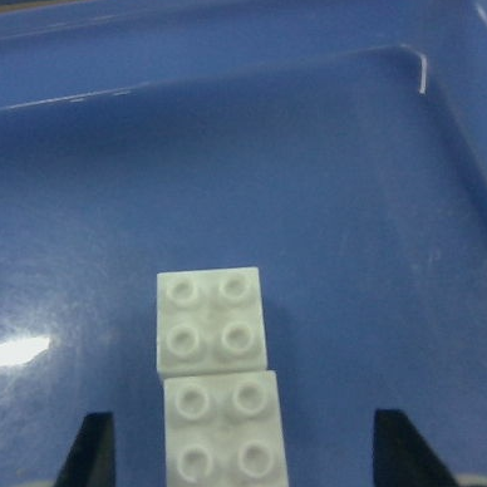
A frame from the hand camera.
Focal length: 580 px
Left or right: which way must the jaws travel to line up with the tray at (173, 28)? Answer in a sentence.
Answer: Measured against the claw, the tray at (173, 28) lies left.
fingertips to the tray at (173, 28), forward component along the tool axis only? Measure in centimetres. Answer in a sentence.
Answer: To be level with the tray at (173, 28), the gripper must still advance 9.1 cm.
